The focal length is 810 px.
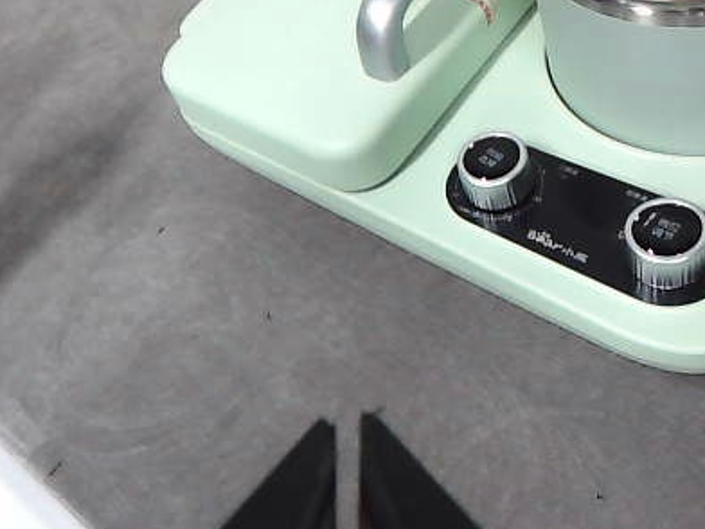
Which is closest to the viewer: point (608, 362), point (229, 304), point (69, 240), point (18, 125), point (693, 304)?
point (693, 304)

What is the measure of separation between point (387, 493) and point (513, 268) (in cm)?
28.5

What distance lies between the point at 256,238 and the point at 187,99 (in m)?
0.093

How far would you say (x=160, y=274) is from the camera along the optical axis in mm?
506

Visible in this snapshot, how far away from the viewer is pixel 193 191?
536 mm

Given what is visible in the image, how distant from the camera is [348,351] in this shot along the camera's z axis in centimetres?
43.6

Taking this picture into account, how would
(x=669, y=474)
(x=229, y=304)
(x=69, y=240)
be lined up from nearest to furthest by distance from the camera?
(x=669, y=474) → (x=229, y=304) → (x=69, y=240)

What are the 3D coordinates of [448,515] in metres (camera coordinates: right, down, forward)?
(0.011, 0.028, 0.092)

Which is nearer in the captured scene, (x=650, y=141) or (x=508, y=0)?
(x=650, y=141)

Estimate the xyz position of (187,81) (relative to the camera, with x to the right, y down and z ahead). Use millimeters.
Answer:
(-95, -105, 463)

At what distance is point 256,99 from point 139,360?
168 mm

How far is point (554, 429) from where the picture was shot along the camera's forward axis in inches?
15.01

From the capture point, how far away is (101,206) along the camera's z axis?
0.556 m

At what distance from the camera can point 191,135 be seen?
56.6 centimetres

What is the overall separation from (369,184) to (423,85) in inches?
2.22

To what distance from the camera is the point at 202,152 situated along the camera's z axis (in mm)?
553

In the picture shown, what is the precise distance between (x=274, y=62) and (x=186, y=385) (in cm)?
18.8

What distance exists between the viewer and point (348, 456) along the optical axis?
1.328 ft

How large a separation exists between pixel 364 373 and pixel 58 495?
181 mm

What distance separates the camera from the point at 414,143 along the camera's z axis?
0.414 m

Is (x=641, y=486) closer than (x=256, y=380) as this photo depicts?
Yes

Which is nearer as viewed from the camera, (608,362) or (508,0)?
(608,362)

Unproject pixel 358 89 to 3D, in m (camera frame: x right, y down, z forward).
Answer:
(0.003, -0.090, 0.412)
